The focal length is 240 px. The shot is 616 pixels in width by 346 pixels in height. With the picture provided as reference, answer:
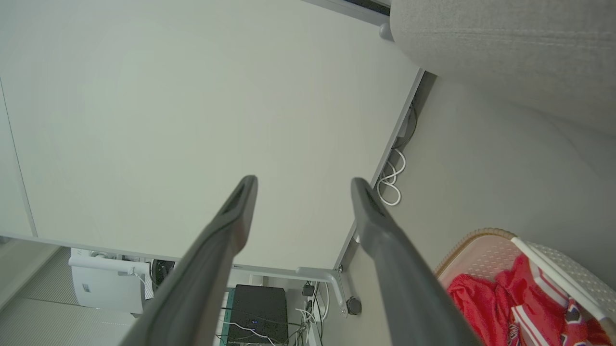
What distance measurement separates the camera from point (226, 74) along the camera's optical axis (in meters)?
0.66

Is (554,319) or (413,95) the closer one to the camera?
(554,319)

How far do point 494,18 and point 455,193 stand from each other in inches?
20.22

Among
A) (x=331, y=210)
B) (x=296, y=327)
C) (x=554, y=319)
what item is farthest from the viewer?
(x=296, y=327)

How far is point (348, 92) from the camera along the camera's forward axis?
719 millimetres

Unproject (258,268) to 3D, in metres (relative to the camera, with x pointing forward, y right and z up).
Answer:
(1.005, -0.205, -0.420)

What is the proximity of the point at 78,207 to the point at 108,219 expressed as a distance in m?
0.10

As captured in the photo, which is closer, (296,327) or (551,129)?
(551,129)

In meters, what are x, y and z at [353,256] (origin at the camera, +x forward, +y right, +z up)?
(1.076, 0.219, -0.396)

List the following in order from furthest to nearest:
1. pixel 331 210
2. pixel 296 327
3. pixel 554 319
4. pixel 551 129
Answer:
pixel 296 327
pixel 331 210
pixel 551 129
pixel 554 319

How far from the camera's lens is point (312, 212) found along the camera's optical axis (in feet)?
3.00

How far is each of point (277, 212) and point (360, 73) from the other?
1.843 feet

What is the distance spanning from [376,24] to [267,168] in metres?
0.54

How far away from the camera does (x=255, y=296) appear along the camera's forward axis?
6.959 feet

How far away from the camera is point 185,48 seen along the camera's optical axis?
2.019ft

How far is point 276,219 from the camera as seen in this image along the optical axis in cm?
90.7

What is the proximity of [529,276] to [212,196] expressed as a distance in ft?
2.73

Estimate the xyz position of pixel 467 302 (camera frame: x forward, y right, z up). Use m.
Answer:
(0.380, 0.272, -0.221)

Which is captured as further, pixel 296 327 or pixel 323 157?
pixel 296 327

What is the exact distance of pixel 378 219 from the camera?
81mm

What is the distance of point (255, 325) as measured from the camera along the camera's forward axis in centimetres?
184.3

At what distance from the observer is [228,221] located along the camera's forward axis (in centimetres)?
7.9

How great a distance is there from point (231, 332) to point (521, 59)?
216.4 centimetres
